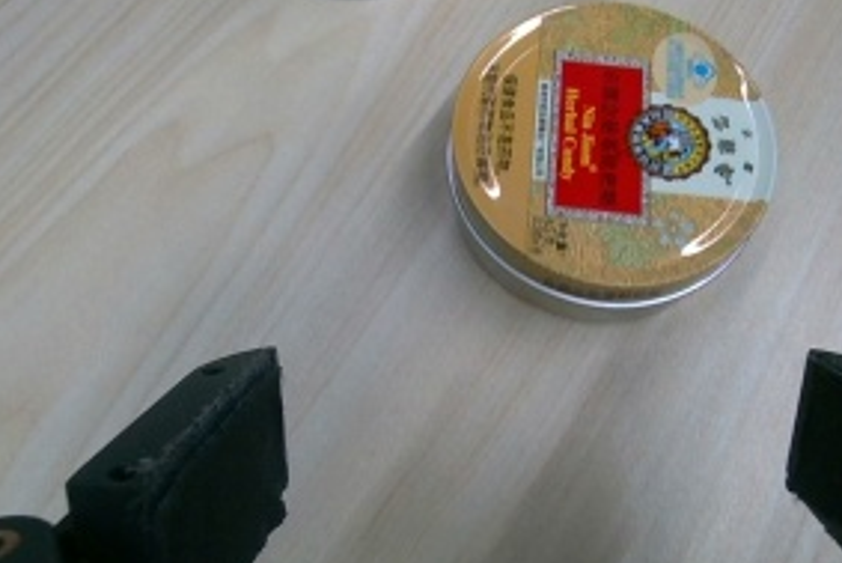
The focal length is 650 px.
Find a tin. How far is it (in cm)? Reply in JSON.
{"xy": [611, 153], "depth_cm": 13.6}
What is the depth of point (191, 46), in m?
0.17
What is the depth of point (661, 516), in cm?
13.9
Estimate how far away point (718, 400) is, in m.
0.15
